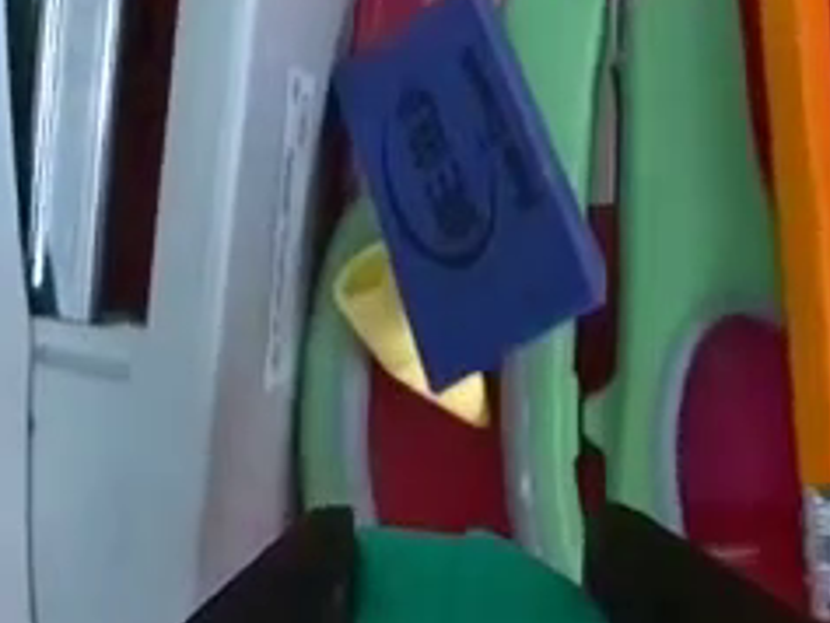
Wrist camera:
will need to grip the tiny blue eraser, how wide is it
Reply in plain English.
Looks like 1.9 centimeters.
